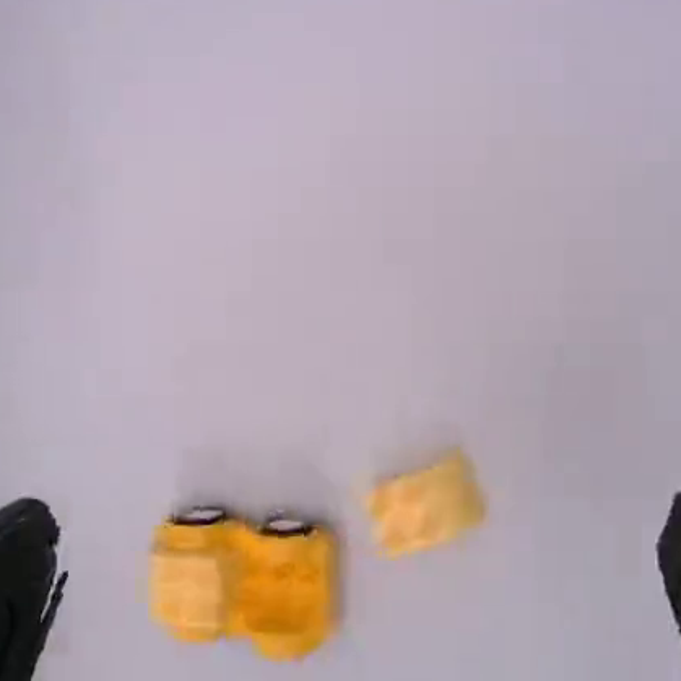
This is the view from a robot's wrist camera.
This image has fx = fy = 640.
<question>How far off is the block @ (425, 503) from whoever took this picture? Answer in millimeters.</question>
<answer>287 mm</answer>
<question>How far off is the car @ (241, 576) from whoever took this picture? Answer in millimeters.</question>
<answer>303 mm</answer>
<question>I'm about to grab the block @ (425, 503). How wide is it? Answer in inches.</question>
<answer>1.4 in</answer>
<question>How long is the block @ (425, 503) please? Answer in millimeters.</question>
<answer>53 mm</answer>
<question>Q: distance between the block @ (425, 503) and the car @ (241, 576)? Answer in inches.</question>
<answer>3.8 in</answer>
